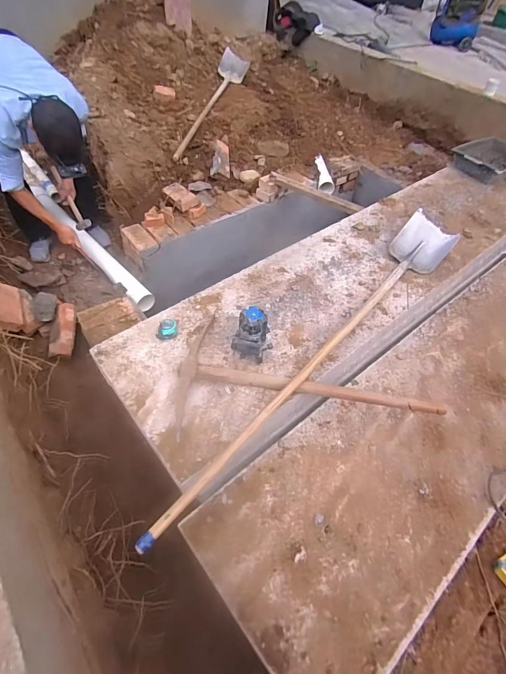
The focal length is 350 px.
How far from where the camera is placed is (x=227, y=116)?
7.993 ft

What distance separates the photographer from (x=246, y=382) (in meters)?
1.144

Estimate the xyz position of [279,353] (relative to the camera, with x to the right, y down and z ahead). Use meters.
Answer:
(0.093, 0.060, 1.235)

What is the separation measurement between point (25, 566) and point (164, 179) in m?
2.064

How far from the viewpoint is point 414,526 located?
3.355 ft

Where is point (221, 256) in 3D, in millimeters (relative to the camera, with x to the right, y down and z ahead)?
(-201, -508, 2215)

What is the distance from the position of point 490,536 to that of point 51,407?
159.2 centimetres

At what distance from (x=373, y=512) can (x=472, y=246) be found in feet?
4.487

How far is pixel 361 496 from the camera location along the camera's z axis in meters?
1.070

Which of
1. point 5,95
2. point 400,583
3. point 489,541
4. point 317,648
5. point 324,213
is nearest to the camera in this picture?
point 317,648

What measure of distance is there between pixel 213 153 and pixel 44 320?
1515 millimetres

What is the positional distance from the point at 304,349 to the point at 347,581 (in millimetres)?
683

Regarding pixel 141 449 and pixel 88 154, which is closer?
pixel 141 449

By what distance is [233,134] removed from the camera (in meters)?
2.408

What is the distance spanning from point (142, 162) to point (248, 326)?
5.194 ft

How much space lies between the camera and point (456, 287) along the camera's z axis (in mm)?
1679

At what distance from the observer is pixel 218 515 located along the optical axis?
0.999m

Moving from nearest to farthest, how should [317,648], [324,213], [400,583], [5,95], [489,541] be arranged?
1. [317,648]
2. [400,583]
3. [489,541]
4. [5,95]
5. [324,213]

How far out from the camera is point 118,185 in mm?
2085

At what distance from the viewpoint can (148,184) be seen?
2175mm

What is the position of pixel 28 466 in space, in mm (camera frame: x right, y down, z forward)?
(-666, 385, 1044)

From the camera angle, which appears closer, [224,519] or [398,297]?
[224,519]

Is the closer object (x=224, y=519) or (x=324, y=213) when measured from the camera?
(x=224, y=519)
